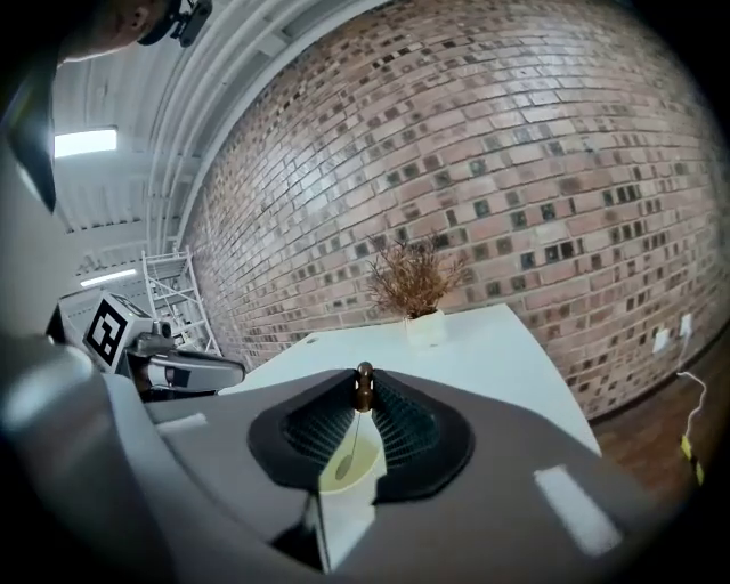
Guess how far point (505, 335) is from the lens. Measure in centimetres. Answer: 30 cm
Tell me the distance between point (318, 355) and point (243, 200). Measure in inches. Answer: 41 in
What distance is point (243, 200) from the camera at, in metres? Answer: 0.87 m
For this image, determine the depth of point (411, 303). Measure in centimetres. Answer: 37 cm
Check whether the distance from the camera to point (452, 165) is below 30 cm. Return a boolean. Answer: false
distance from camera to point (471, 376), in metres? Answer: 0.24 m
